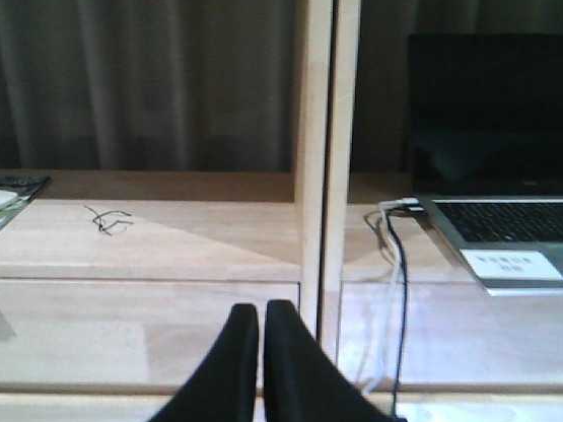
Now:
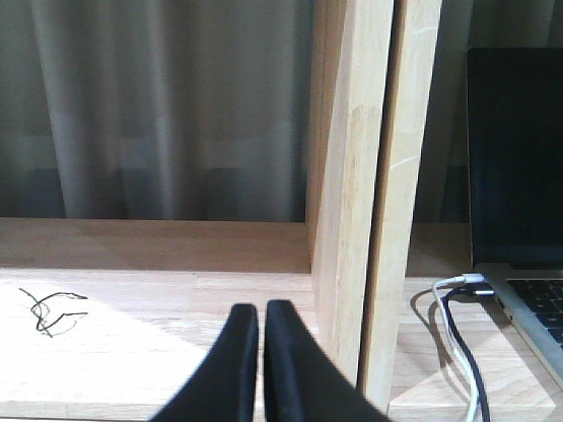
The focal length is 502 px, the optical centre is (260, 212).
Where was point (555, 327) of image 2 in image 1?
[460, 225]
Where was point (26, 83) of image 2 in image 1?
[71, 65]
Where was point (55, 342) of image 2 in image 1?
[113, 237]
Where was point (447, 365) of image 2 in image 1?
[383, 247]
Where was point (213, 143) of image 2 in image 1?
[218, 113]
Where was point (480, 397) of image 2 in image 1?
[402, 263]
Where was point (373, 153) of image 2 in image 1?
[324, 93]
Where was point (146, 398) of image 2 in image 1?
[181, 265]
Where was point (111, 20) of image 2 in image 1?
[138, 15]
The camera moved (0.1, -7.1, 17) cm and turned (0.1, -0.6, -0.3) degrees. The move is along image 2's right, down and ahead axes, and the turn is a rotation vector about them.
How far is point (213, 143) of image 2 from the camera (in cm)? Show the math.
In image 1: (218, 113)
Lens distortion: small
Without the rotation = (218, 113) rotated by (-0.1, 0.6, 0.3) degrees = (224, 114)
Shift in y = 114 − 143 = -29 px
Pixels from centre = 114 − 212 = -98 px
Depth = (focal length × move down − pixels from centre × move ahead) / shift = (502 × (-7.1) − (-98) × 17) / (-29) = (-3564.2 − (-1666)) / (-29) = -1898.2 / (-29) = 65.5 cm
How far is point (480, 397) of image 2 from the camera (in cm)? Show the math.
In image 1: (402, 263)
Lens distortion: small
Without the rotation = (402, 263) rotated by (-0.1, 0.6, 0.3) degrees = (407, 265)
Shift in y = 265 − 397 = -132 px
Pixels from centre = 265 − 212 = 53 px
Depth = (focal length × move down − pixels from centre × move ahead) / shift = (502 × (-7.1) − 53 × 17) / (-132) = (-3564.2 − 901) / (-132) = -4465.2 / (-132) = 33.8 cm
